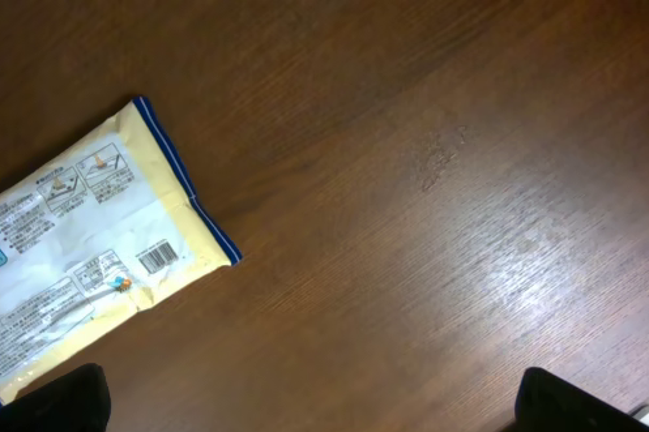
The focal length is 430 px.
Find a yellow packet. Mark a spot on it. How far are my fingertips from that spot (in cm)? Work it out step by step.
Where the fingertips would meet: at (310, 388), depth ≈ 9.5 cm
Yellow packet: at (55, 262), depth ≈ 30.0 cm
Forward = object depth - fingertip depth = 30.0 - 9.5 = 20.5 cm
Right of the fingertips ≈ -18.2 cm
Down from the fingertips ≈ -1.4 cm
Distance = √(forward² + right² + down²) = √(20.5² + (-18.2)² + (-1.4)²) = 27.4 cm
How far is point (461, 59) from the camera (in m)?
0.325
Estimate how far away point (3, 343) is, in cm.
30.4
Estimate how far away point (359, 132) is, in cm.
33.1
